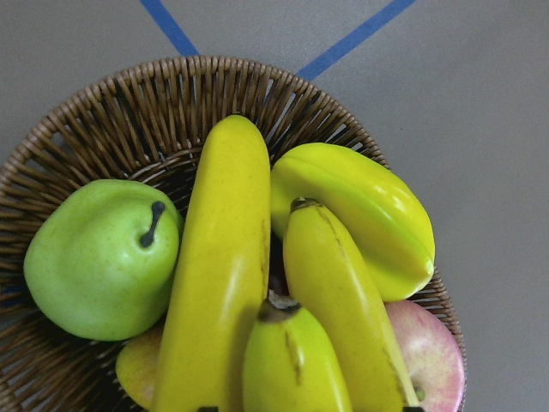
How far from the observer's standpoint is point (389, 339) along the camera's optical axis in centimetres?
15.0

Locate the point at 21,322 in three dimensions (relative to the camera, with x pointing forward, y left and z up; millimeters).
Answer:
(189, 122, -57)

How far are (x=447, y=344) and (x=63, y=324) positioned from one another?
189 millimetres

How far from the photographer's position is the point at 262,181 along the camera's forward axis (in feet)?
0.628

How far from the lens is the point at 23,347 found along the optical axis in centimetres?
19.0

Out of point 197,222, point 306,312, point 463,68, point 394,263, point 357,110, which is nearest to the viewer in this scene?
point 306,312

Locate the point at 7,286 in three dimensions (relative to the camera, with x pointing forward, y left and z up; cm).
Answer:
(18.5, 12.5, -3.8)

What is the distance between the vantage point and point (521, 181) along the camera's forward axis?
0.325 meters

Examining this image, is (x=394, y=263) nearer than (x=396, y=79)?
Yes

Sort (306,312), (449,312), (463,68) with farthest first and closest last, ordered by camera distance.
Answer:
(463,68) → (449,312) → (306,312)

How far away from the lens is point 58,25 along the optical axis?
0.723 ft

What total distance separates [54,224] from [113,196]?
0.089 feet

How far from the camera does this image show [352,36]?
0.277 m

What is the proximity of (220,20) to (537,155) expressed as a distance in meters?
0.277

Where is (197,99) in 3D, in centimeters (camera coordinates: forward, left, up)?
(22.0, 4.3, 5.8)

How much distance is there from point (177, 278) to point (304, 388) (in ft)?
0.233

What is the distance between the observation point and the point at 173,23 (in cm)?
24.0

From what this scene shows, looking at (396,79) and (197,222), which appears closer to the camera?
(197,222)

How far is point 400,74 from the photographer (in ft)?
0.949

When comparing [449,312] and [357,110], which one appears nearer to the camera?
[449,312]

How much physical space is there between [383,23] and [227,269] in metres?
0.224

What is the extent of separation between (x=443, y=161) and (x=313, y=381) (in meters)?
0.230

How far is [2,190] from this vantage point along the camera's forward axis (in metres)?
0.180
